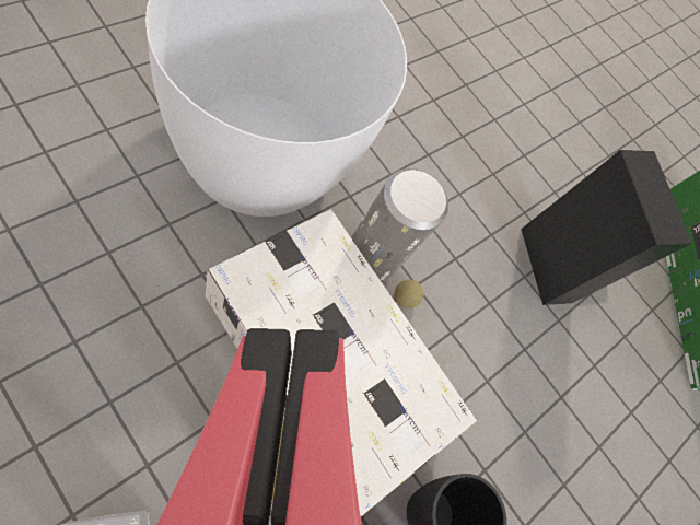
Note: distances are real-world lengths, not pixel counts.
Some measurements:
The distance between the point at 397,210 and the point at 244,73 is 10.0 in.
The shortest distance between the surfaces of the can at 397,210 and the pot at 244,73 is 1.2 in.
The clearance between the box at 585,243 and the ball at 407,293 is 5.5 in.
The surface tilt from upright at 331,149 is 1°.
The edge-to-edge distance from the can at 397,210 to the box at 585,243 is 6.3 in.
